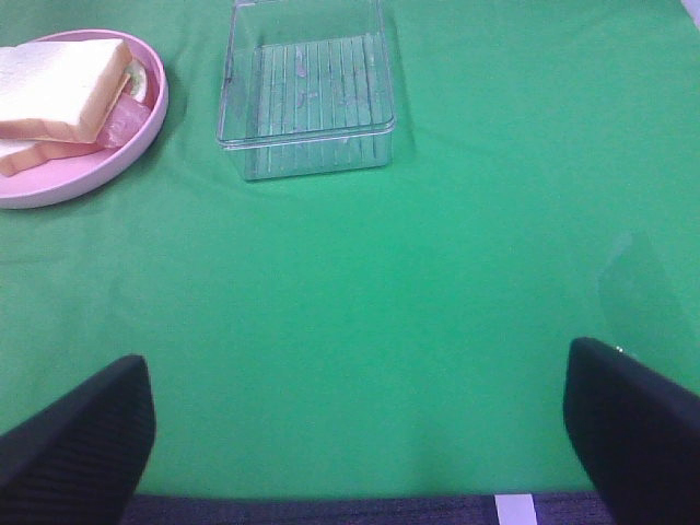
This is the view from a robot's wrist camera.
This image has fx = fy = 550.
- I want to know the distance between the gripper fingertips and the plate near (55, 181).
- 416 mm
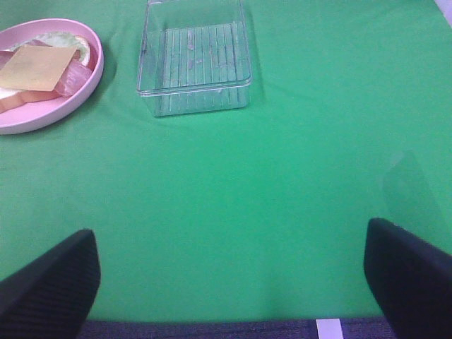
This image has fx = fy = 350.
- I want to know the distance between the gripper fingertips and the plate near (29, 116).
- 418 mm
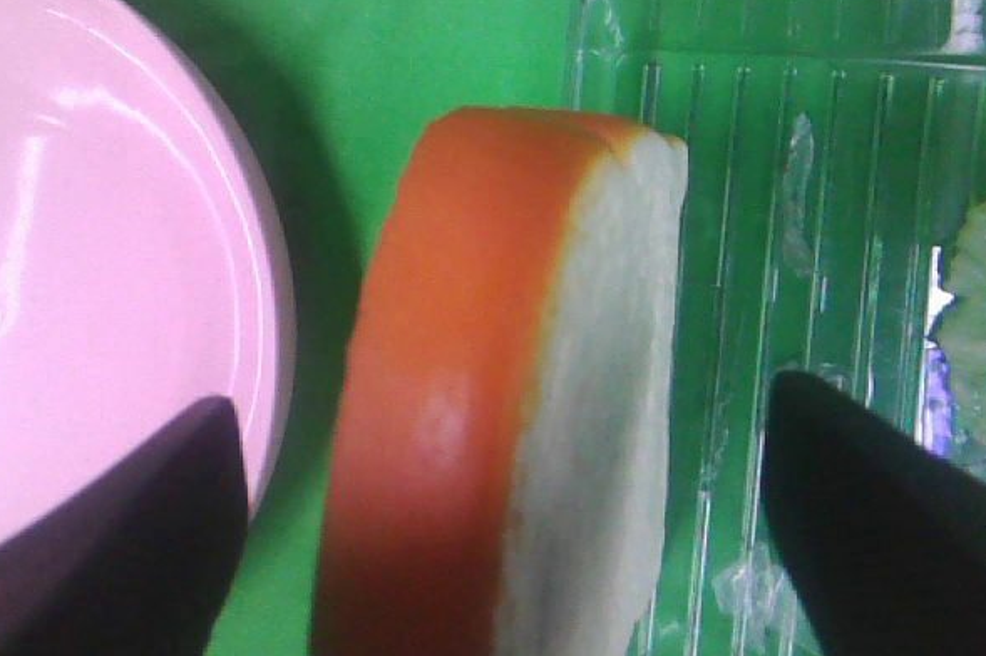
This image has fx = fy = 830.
- I want to know the distance between the gripper fingertips and the plate near (123, 275).
- 144 mm
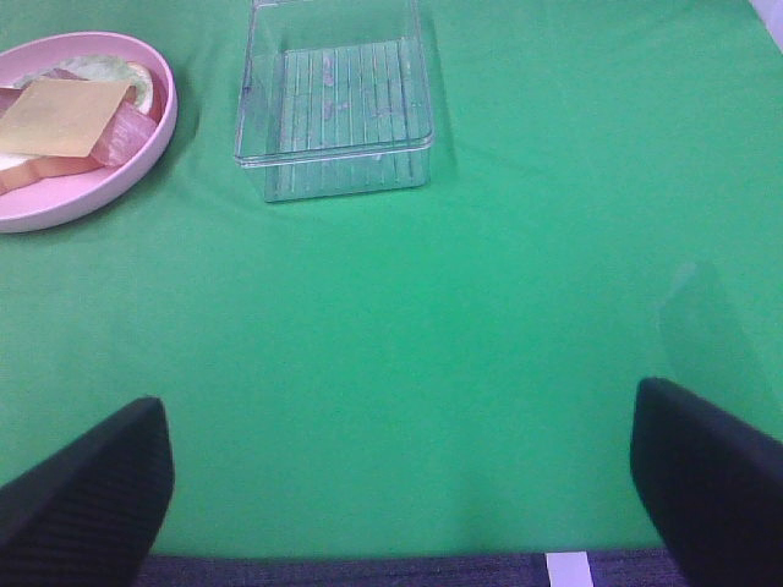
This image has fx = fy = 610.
- I want to know the distance between the gripper fingertips and the plate near (55, 201).
- 415 mm
